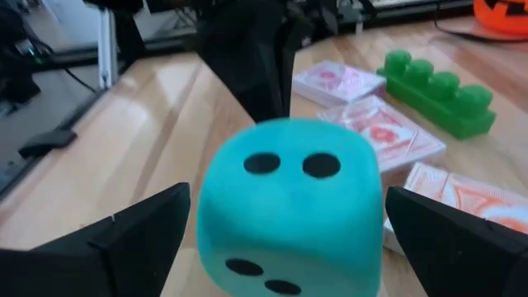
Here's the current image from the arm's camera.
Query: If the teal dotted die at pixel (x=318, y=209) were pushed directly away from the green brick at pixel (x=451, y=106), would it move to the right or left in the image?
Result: Left
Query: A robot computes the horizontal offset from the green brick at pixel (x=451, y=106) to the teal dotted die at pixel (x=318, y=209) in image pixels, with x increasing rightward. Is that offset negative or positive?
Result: Negative
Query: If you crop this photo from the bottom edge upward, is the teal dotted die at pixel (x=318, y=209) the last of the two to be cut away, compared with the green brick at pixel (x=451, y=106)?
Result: No
